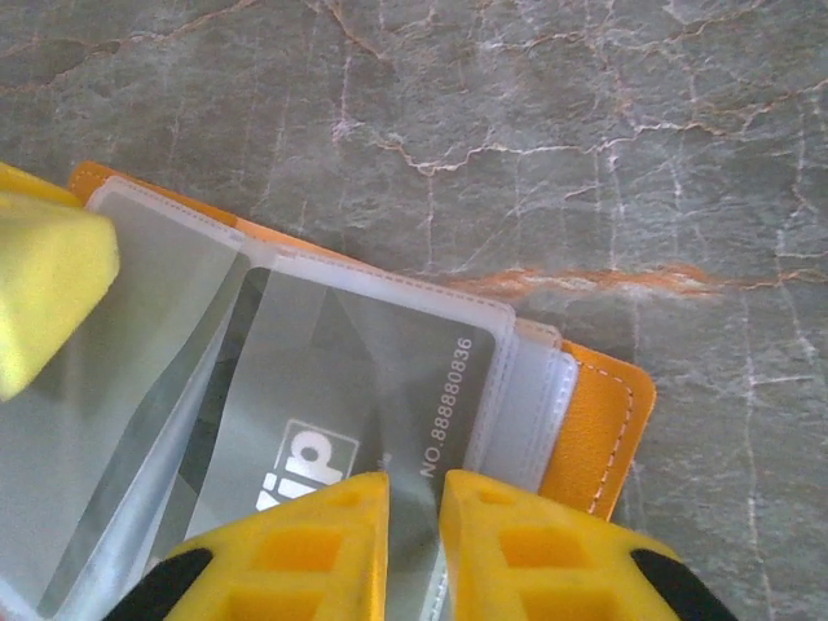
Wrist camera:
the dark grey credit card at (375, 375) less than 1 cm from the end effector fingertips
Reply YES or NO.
NO.
